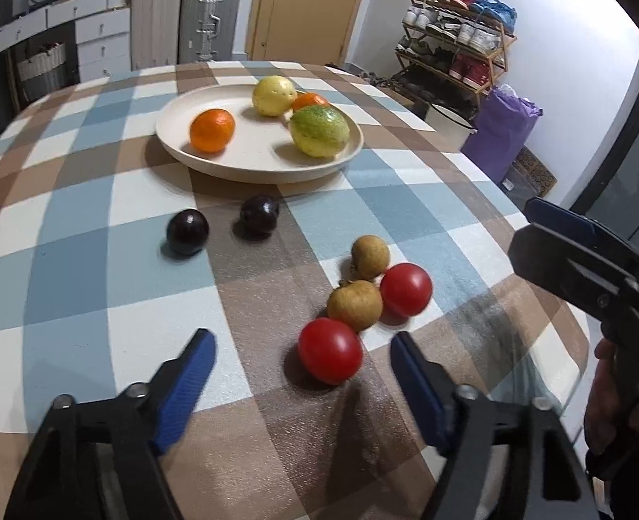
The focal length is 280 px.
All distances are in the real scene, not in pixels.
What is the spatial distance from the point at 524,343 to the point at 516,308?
0.03 metres

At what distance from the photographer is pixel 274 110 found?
10.44 inches

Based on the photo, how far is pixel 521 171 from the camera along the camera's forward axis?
3.769 feet

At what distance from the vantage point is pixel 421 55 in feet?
4.20

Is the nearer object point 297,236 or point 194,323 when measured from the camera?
point 194,323

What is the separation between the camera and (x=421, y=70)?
4.767 ft

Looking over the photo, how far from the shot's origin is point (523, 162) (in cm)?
113.8

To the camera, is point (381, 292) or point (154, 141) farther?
point (154, 141)

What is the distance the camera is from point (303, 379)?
129 mm

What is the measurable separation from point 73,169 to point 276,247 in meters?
0.21

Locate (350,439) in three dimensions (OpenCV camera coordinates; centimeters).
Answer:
(1.6, 8.5, 11.5)

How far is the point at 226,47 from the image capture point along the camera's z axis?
4.286 ft

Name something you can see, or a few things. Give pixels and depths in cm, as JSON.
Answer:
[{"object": "cream plate", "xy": [260, 170], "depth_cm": 17.6}, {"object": "green-yellow fruit", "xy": [319, 130], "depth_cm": 21.3}, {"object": "yellow fruit", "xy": [273, 96], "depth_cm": 25.3}]

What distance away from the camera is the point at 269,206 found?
0.17m

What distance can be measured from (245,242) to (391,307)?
3.79 inches

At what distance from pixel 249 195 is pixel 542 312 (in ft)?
0.94

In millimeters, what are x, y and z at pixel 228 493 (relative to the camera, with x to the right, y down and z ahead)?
(-37, 99, 85)

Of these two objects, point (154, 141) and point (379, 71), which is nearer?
point (154, 141)
